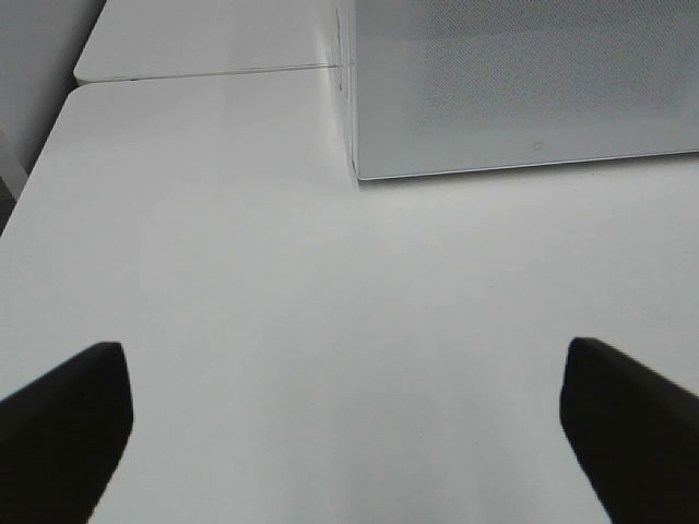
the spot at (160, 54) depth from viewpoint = 74.6 centimetres
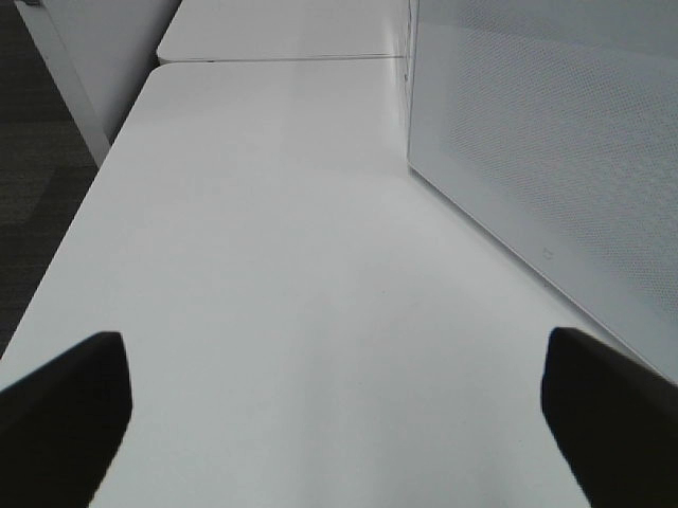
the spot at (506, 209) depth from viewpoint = 41.9 centimetres
